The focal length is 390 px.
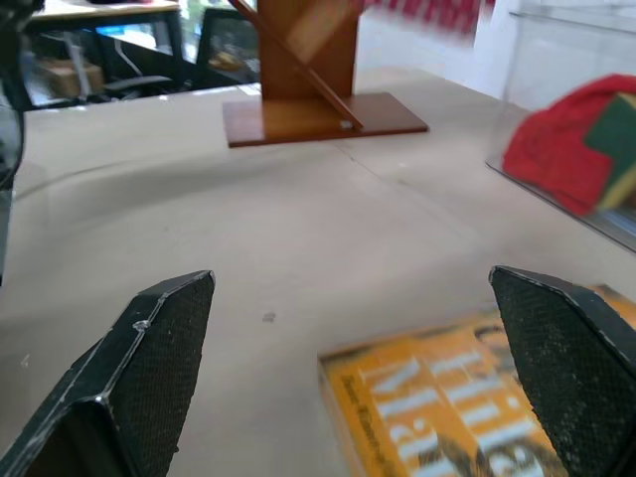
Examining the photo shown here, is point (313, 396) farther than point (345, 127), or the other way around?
point (345, 127)

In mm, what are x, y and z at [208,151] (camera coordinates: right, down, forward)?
(-134, -112, 504)

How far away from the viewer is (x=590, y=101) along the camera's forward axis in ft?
1.18

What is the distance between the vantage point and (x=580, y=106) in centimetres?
36.9

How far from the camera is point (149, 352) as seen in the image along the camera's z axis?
0.07 m

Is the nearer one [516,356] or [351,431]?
[516,356]

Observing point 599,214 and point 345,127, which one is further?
point 345,127

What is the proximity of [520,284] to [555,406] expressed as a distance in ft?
0.09

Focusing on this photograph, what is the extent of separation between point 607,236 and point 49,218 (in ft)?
1.80

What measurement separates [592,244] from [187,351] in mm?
409

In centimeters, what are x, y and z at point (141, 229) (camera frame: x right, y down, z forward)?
(-16.0, -0.9, 36.6)

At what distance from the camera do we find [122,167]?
1.527 feet

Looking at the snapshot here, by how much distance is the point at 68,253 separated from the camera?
1.109 ft

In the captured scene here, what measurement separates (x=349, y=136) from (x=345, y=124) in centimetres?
2.2

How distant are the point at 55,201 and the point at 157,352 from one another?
0.42 m

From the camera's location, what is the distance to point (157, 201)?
1.330 ft

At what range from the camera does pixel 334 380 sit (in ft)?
0.68

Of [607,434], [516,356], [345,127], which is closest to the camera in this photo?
[607,434]

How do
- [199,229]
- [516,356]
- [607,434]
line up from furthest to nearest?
[199,229] → [516,356] → [607,434]

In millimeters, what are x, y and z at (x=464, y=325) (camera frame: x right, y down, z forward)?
(94, 54, 240)

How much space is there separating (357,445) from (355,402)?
0.02m

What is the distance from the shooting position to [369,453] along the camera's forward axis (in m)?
0.17

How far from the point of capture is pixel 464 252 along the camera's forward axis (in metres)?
0.35
